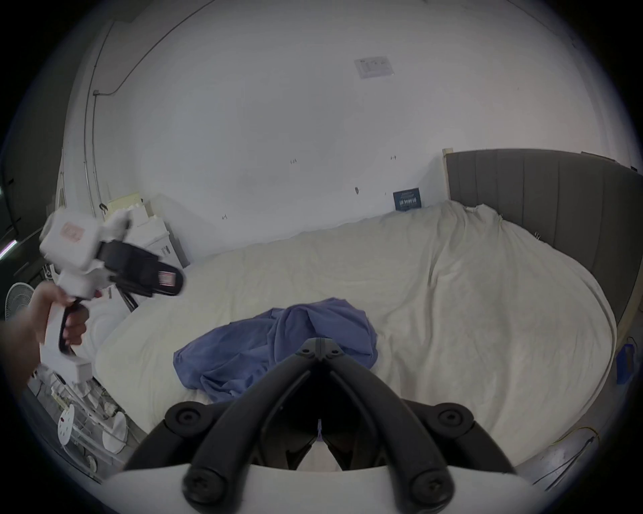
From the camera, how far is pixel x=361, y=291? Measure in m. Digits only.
0.475
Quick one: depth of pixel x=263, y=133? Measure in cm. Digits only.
104.1
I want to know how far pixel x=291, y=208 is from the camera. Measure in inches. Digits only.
48.5
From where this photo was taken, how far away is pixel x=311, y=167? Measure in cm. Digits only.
110.8
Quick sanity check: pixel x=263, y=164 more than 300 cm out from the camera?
nope
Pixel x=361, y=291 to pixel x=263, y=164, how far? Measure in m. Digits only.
1.079
